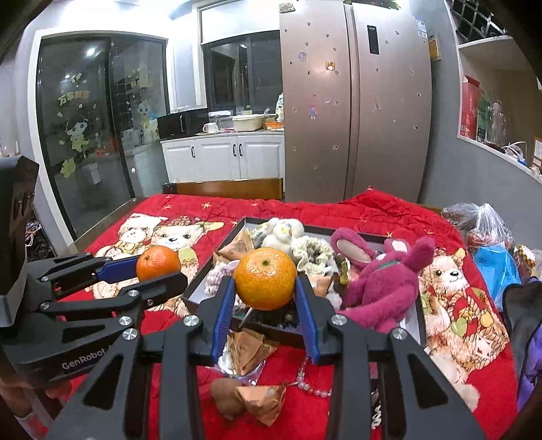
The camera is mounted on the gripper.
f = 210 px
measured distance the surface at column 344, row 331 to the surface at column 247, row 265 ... 6.8 centimetres
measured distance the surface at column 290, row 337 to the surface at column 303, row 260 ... 8.9 centimetres
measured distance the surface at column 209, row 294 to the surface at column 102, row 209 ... 186.8 centimetres
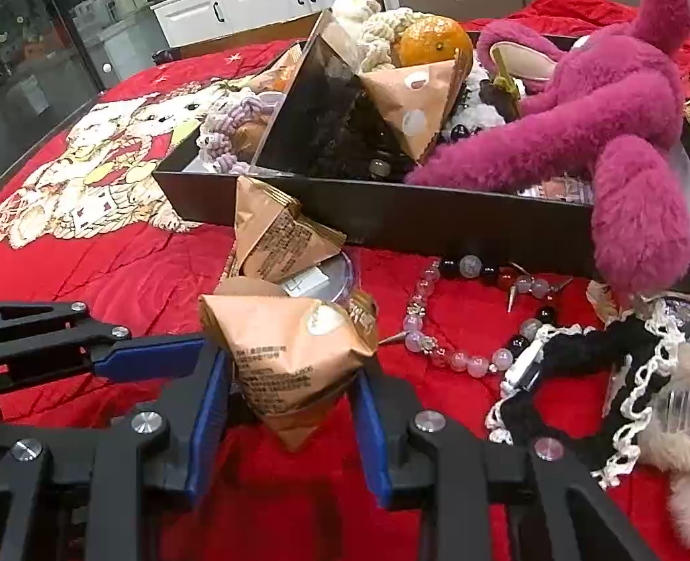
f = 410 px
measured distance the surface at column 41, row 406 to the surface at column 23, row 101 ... 182.9 centimetres
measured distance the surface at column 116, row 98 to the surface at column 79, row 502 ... 60.9 centimetres
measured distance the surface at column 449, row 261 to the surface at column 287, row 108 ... 9.8 centimetres
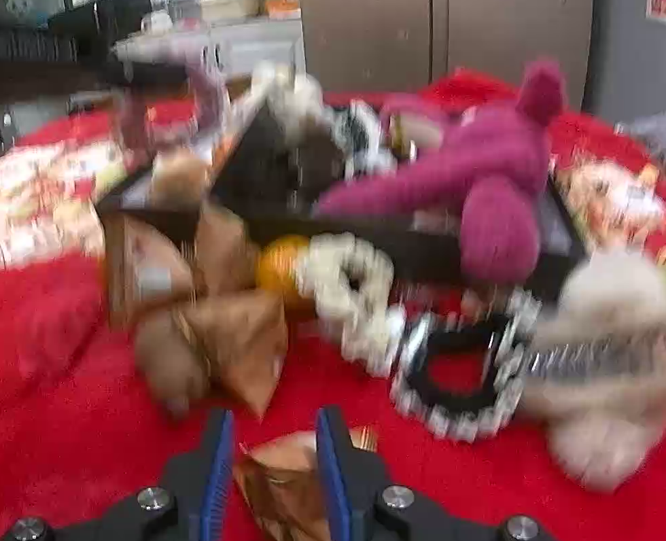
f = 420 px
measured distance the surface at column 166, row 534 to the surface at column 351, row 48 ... 132.7 centimetres
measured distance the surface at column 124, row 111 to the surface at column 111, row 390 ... 13.6 centimetres
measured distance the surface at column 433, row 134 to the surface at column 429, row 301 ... 17.5 centimetres
